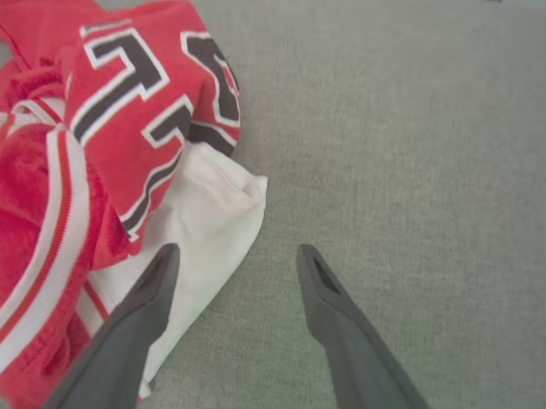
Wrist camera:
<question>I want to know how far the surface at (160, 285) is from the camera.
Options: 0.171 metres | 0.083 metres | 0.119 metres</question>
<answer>0.083 metres</answer>
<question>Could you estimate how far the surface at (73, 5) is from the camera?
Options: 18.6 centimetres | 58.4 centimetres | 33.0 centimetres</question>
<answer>18.6 centimetres</answer>
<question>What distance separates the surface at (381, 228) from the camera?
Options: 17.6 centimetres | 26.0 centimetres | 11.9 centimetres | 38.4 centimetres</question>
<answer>17.6 centimetres</answer>
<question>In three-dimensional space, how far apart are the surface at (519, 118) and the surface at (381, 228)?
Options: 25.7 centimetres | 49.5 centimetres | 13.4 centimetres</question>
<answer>13.4 centimetres</answer>
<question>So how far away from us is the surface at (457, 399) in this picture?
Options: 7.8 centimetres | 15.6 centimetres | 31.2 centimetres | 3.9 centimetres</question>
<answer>15.6 centimetres</answer>
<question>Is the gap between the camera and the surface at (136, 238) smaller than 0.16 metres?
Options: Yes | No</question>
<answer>Yes</answer>
